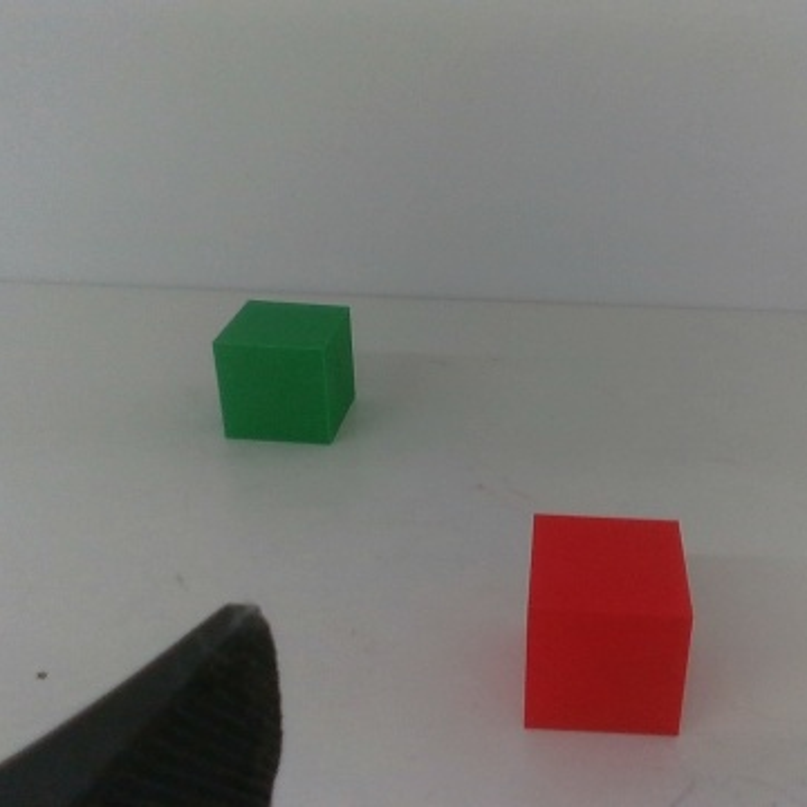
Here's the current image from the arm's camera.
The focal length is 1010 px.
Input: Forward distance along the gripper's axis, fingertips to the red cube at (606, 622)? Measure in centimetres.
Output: ~16.5 cm
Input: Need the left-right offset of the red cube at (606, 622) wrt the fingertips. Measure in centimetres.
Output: right: 1.4 cm
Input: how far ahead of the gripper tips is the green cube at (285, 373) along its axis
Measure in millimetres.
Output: ~344 mm
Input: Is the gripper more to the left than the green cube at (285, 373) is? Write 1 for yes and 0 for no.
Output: 0
